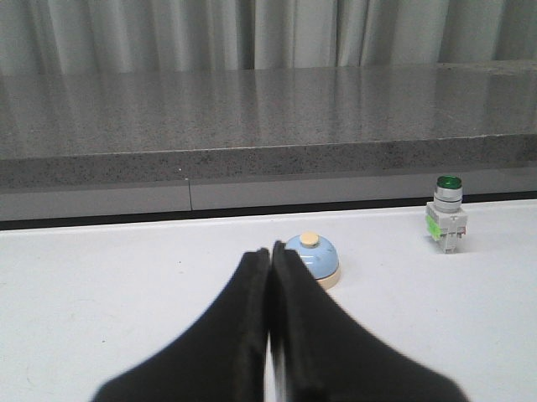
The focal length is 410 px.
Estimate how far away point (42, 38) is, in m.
1.060
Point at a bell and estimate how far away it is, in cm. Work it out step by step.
Pixel: (315, 260)
Endpoints: (300, 235), (339, 278)
Size in the image = sqrt((339 - 300)^2 + (278 - 235)^2) = 58 px
True size ≈ 5.9 cm
Distance = focal length * true size / size in the image = 410 * 5.9 / 58 = 41.7 cm
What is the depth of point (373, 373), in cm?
6.2
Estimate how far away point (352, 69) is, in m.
1.042
